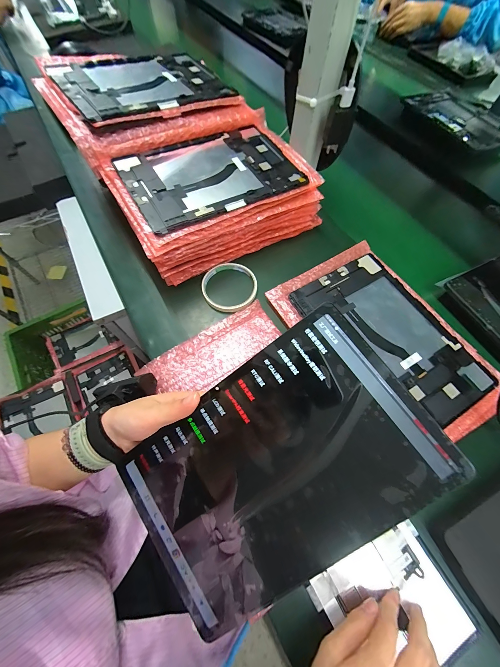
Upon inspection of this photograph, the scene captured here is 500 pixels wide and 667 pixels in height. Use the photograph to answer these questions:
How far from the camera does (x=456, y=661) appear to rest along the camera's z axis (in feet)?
0.76

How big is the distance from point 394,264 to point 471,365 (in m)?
0.21

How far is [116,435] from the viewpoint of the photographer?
0.25 metres

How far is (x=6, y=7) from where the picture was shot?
75.1 cm

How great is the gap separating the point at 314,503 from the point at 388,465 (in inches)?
2.55

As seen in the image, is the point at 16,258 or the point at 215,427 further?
the point at 16,258

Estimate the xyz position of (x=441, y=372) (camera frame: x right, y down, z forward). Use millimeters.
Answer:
(250, 50, 328)

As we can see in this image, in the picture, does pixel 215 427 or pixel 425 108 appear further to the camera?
pixel 425 108

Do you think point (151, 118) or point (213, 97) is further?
point (213, 97)

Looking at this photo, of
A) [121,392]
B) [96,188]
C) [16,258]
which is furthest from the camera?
[16,258]

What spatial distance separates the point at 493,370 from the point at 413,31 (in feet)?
3.98

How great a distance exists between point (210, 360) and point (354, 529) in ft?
0.76

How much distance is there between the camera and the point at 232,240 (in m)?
0.38

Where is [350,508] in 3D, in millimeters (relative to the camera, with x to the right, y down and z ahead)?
(78, 135, 193)

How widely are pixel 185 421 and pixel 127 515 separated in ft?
0.81

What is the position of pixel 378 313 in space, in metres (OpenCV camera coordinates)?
(0.187, -0.029, 0.367)

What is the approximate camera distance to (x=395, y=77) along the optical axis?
2.749ft

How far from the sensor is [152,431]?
23.1 cm

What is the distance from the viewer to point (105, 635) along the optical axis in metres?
0.22

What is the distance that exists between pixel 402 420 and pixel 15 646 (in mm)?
304

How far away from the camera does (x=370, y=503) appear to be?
0.19 metres

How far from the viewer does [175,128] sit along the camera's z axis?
1.258 feet

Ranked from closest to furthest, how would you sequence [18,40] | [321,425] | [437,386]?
[321,425] < [437,386] < [18,40]
